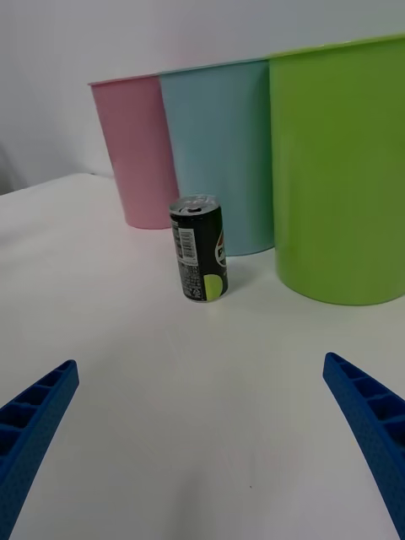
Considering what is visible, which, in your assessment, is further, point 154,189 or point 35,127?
point 35,127

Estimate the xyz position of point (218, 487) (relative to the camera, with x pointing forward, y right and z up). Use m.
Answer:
(0.197, 0.011, -0.129)

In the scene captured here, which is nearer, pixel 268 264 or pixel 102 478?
pixel 102 478

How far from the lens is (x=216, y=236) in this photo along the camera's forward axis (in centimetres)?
32.6

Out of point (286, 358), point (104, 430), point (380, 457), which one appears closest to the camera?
point (380, 457)

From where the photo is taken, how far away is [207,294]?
1.154 feet

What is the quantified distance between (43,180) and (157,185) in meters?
0.892

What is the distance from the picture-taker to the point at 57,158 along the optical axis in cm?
104.9

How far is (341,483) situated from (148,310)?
0.233 meters

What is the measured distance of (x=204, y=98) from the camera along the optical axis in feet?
1.125

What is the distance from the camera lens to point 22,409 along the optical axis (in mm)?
109

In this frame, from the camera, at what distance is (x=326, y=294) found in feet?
1.076

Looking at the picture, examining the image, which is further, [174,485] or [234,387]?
[234,387]

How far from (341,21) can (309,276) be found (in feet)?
0.956

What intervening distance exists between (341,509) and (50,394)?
0.555 ft

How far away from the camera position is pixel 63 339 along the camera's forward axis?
333 mm

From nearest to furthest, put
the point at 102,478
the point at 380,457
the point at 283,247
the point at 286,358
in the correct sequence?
the point at 380,457 → the point at 102,478 → the point at 286,358 → the point at 283,247

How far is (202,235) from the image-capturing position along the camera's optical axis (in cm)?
31.8

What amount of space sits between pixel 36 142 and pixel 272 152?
1.038 meters

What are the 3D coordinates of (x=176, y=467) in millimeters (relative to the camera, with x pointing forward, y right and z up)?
(210, -14, -124)

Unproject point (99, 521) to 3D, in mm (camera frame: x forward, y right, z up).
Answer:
(188, -57, -143)

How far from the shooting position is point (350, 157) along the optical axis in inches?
10.09

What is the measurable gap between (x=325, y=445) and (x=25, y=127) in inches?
49.73
